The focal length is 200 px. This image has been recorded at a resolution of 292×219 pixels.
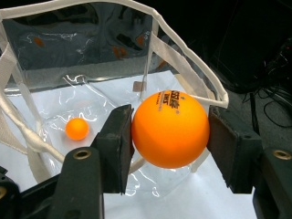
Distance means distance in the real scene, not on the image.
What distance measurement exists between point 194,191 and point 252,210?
0.106 meters

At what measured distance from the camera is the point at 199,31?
138.7 centimetres

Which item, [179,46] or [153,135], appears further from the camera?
[179,46]

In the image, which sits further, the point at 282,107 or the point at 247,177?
the point at 282,107

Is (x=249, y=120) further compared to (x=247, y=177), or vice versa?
(x=249, y=120)

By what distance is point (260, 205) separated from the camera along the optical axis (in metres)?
0.064

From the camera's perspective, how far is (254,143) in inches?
2.68

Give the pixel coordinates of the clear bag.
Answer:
(70, 113)

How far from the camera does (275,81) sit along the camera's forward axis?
5.480 ft

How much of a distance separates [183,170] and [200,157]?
71 millimetres

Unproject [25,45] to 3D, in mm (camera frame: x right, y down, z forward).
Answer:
(-170, -91, 285)

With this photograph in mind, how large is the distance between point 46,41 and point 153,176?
0.279 metres

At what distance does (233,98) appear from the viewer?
1533 mm

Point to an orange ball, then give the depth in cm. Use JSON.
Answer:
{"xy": [170, 129], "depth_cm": 8.3}

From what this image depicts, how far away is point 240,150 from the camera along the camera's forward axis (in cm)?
6.9

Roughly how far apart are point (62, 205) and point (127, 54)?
376 mm

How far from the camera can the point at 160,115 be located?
3.37 inches

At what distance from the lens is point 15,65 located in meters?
0.263

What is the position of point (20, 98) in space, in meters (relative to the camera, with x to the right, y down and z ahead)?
(-0.254, -0.023, 0.410)
